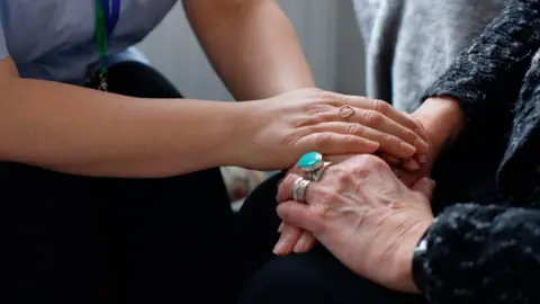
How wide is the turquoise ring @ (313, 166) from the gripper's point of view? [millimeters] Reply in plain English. The physical width of the turquoise ring @ (313, 166) comes out to 21 mm.
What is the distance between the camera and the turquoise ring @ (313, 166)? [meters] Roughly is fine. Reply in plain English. From the lens, the turquoise ring @ (313, 166) is about 1.03 m away.
